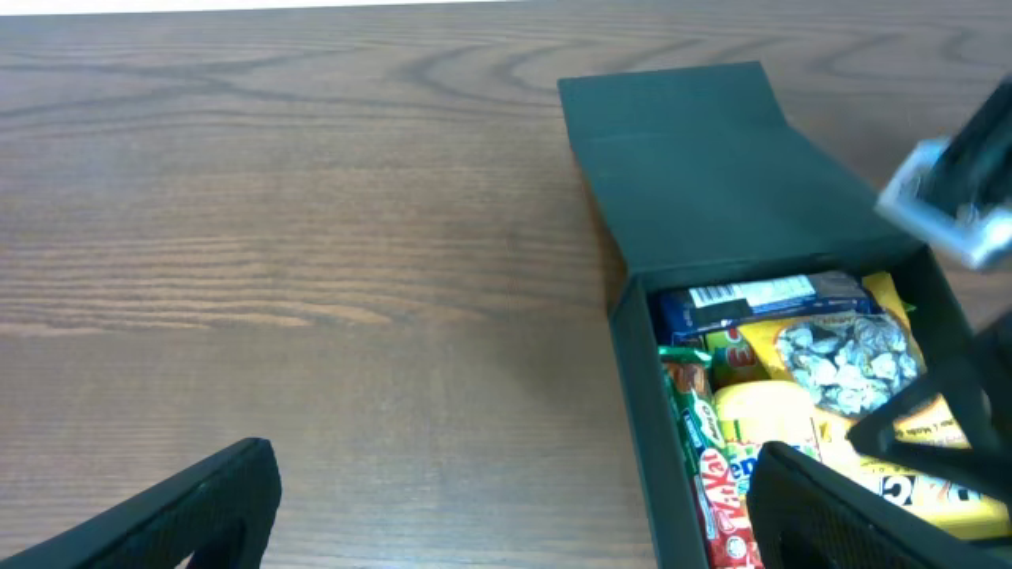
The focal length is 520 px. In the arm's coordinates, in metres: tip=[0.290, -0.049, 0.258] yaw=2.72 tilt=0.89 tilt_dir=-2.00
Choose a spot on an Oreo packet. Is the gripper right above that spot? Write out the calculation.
Oreo packet: pixel (704, 308)
Going straight down, the gripper lands at: (500, 506)
Gap right in the image ~ 0.125 m
Gap up in the image ~ 0.114 m
Image right, in the arm's axes = (cos(yaw), sin(yaw)) = (cos(2.72), sin(2.72)) = (-0.912, 0.409)
Image up, in the arm's axes = (-sin(yaw), cos(yaw)) = (-0.409, -0.912)
Move = gap right * image right + gap up * image up = 0.125 * (-0.912, 0.409) + 0.114 * (-0.409, -0.912) = (-0.161, -0.053) m
Target = tip + move = (0.290, -0.049) + (-0.161, -0.053) = (0.129, -0.102) m
Distance to move = sqrt((-0.161)**2 + (-0.053)**2) = 0.169 m
Lined up (within 0.02 m)? 0.169 >= 0.02, so no
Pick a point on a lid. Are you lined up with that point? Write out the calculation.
Lid: pixel (718, 188)
Going straight down, the gripper lands at: (500, 506)
Gap right in the image ~ 0.160 m
Gap up in the image ~ 0.222 m
Image right, in the arm's axes = (cos(yaw), sin(yaw)) = (cos(2.72), sin(2.72)) = (-0.912, 0.409)
Image up, in the arm's axes = (-sin(yaw), cos(yaw)) = (-0.409, -0.912)
Move = gap right * image right + gap up * image up = 0.160 * (-0.912, 0.409) + 0.222 * (-0.409, -0.912) = (-0.237, -0.137) m
Target = tip + move = (0.290, -0.049) + (-0.237, -0.137) = (0.053, -0.186) m
Distance to move = sqrt((-0.237)**2 + (-0.137)**2) = 0.274 m
Lined up (within 0.02 m)? 0.274 >= 0.02, so no
